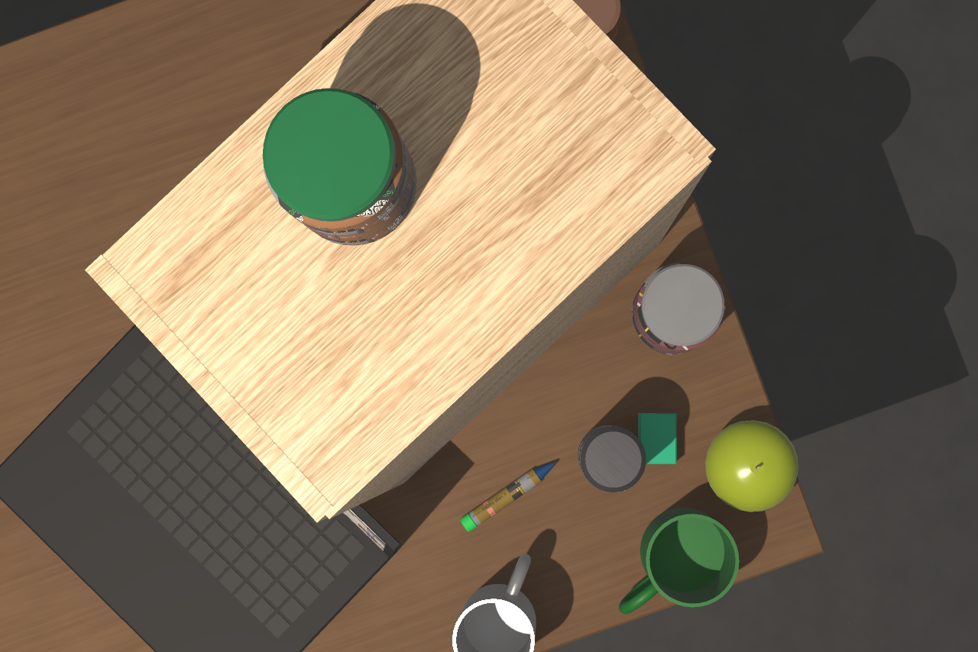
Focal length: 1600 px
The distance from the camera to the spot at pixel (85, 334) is 4.7 ft.
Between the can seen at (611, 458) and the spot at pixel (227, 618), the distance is 1.3 ft.
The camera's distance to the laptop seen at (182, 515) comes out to 4.6 ft.
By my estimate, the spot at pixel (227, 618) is 4.6 ft from the camera.
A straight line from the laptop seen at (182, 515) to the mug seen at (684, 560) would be 1.5 ft long.
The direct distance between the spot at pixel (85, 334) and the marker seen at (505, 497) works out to 1.3 ft.
